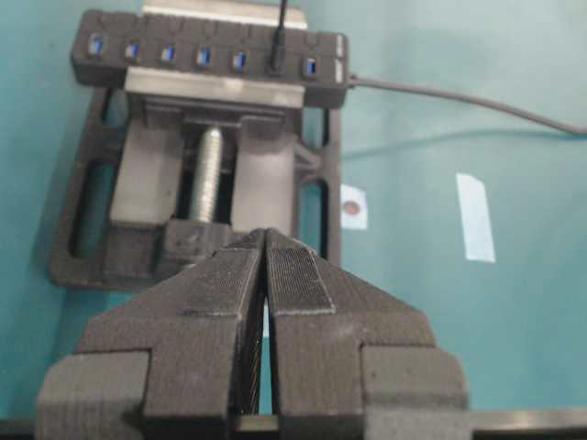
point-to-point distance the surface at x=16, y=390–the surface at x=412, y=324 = 25.4 centimeters
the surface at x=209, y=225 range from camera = 28.5 centimeters
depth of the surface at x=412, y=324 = 9.1 centimeters
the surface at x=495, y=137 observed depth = 39.6 centimeters
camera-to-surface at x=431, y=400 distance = 8.0 centimeters
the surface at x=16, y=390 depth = 28.4 centimeters
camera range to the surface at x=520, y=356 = 32.2 centimeters
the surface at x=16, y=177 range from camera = 34.0 centimeters
